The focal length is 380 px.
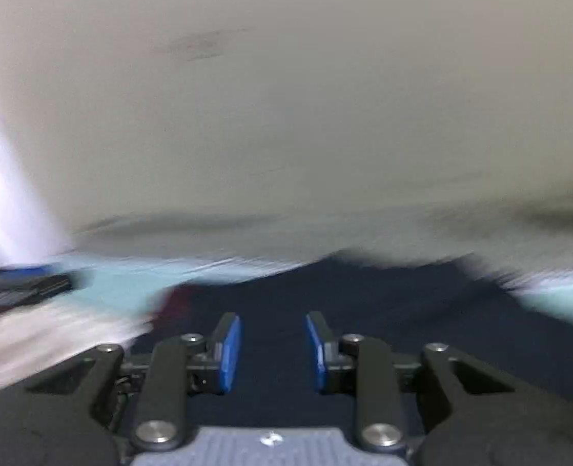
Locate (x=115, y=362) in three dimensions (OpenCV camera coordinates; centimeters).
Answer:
(-4.1, 3.1, 8.2)

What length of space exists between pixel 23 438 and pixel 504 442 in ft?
0.273

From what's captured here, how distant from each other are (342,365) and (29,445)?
0.241 ft

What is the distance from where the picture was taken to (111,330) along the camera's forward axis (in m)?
0.340

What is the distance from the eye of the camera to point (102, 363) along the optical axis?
3.15 inches

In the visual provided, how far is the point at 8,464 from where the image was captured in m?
0.042

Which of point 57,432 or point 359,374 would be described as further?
point 359,374

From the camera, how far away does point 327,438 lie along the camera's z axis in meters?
0.060

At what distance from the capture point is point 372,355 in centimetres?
9.0

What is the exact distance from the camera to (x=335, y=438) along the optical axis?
0.059m

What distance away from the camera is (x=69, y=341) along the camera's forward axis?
35.1cm

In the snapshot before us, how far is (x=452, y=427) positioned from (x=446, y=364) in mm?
27

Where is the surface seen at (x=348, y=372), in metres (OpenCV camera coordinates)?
(0.016, 0.035, 0.091)

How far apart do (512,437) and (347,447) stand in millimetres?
29

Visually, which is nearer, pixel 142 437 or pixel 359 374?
pixel 142 437

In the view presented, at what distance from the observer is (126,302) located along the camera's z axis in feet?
1.236
